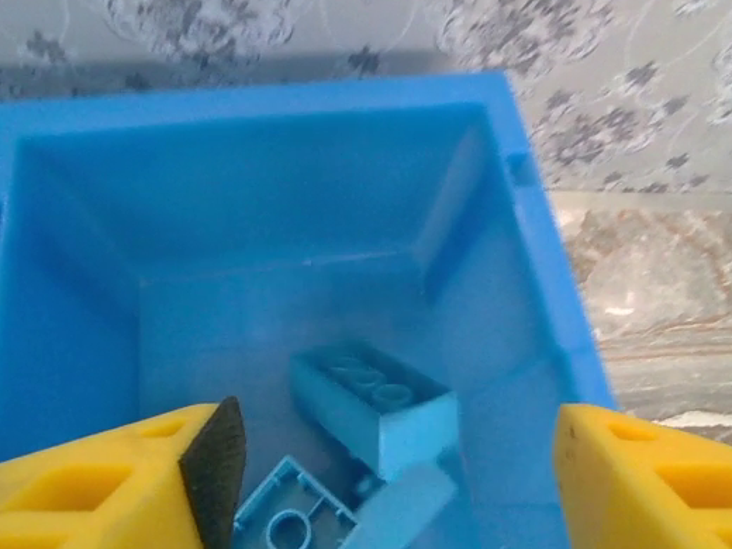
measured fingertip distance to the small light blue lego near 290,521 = 4.7 inches
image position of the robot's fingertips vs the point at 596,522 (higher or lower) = higher
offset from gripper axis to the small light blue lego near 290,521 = left 1.4 inches, down 3.9 inches
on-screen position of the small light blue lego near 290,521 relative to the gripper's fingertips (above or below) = below
